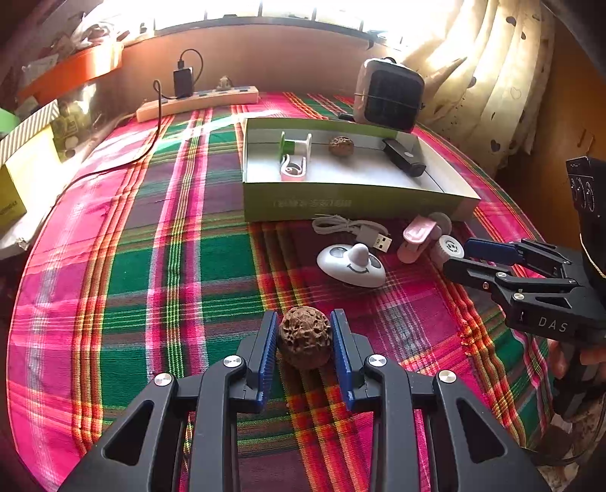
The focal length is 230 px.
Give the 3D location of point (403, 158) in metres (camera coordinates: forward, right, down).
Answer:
(0.246, 0.122, -0.120)

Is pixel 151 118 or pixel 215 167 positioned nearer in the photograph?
pixel 215 167

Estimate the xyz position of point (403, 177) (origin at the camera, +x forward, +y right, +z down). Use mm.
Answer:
(252, 122, -96)

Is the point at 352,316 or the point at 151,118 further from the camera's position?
the point at 151,118

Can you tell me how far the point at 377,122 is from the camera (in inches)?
13.02

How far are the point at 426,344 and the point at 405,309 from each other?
0.094 ft

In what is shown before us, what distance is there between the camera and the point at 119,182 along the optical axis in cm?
19.4

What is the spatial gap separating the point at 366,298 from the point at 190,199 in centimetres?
16.4

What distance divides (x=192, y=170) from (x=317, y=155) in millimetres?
141

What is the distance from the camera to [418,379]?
68mm

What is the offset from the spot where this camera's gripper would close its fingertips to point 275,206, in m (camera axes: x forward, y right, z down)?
(0.031, -0.019, -0.071)

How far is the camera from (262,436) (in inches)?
3.49

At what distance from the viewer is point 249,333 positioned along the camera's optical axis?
0.123 metres

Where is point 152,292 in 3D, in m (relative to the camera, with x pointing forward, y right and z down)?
(0.128, -0.098, 0.023)

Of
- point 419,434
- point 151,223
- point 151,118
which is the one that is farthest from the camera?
point 151,118

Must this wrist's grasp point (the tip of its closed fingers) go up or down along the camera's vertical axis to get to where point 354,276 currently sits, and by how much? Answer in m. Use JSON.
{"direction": "up", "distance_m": 0.023}

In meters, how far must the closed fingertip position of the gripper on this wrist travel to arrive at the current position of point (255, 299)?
0.031

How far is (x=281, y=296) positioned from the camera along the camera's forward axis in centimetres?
14.0

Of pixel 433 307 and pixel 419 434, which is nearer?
pixel 419 434

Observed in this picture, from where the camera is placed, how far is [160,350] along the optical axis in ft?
0.353

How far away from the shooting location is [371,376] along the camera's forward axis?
0.071 m

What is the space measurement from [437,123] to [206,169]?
2.680 ft

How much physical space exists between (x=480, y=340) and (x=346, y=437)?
0.403 ft

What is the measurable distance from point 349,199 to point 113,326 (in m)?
0.189

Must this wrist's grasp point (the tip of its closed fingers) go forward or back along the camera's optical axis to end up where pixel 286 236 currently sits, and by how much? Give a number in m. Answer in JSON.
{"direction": "forward", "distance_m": 0.040}

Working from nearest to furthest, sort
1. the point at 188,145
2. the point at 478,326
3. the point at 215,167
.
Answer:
the point at 478,326 → the point at 215,167 → the point at 188,145

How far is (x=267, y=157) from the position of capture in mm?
235
